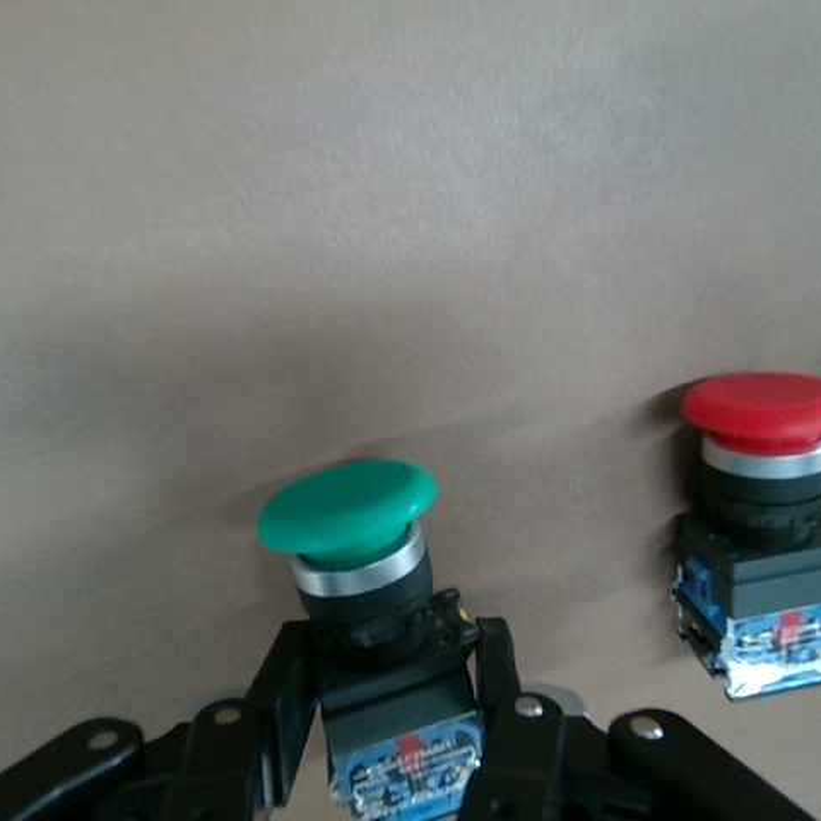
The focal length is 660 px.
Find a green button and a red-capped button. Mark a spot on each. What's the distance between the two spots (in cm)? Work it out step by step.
Green button: at (339, 517), depth ≈ 13.3 cm
Red-capped button: at (758, 411), depth ≈ 15.1 cm
Gap across the image ≈ 9.5 cm
Depth gap = 15.1 - 13.3 = 1.8 cm
Distance = √(gap across the image² + depth gap²) = √(9.5² + 1.8²) = 9.7 cm
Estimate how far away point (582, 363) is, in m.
0.166
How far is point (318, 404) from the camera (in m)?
0.161
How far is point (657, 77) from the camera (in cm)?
15.3
